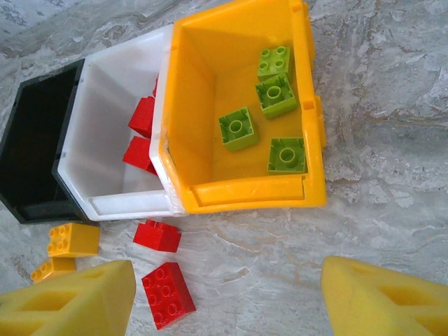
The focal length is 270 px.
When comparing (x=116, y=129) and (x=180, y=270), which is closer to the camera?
(x=180, y=270)

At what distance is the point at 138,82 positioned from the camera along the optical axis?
33.9 cm

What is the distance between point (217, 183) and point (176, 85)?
0.303 ft

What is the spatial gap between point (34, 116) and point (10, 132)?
0.125 feet

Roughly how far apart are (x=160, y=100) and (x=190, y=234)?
131 millimetres

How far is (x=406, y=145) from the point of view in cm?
21.9

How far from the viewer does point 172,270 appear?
0.835 ft

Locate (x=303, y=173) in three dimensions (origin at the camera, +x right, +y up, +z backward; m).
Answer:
(0.063, -0.004, -0.222)

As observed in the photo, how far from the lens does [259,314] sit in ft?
0.733

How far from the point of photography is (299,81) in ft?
0.620

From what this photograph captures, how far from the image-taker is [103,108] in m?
0.315

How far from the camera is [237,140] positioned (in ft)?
0.838

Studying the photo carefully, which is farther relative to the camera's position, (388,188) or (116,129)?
(116,129)

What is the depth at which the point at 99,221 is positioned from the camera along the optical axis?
0.329 metres

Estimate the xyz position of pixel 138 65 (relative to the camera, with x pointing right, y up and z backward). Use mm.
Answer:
(-98, 117, -310)

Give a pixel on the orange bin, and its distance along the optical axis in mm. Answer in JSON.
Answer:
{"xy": [245, 196], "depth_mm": 221}

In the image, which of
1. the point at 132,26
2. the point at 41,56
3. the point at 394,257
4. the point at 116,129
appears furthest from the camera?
the point at 41,56
